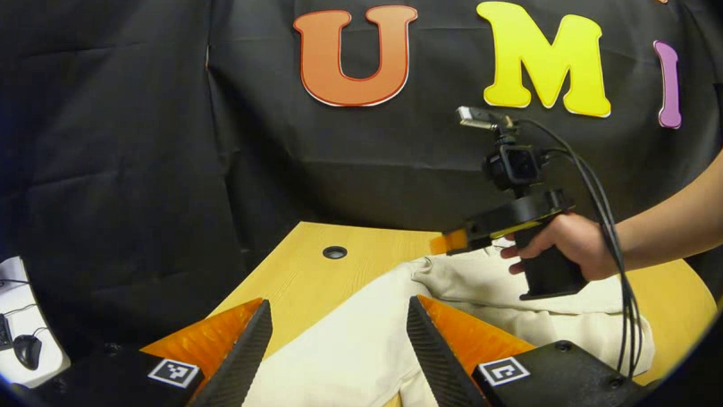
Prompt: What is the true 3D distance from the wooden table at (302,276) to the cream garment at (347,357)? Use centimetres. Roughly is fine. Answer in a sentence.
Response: The distance from the wooden table at (302,276) to the cream garment at (347,357) is 22 centimetres.

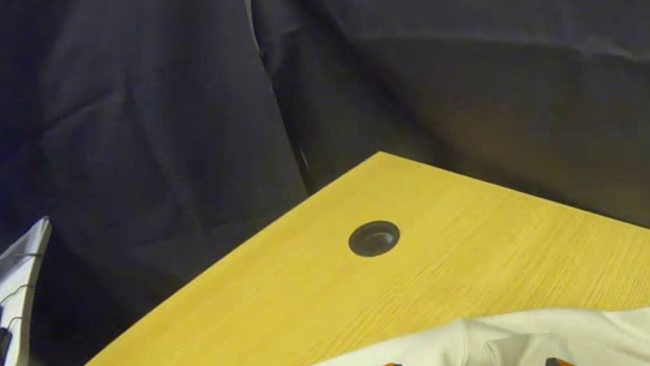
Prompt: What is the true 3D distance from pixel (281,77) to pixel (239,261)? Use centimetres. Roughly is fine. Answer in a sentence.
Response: The distance from pixel (281,77) to pixel (239,261) is 39 centimetres.

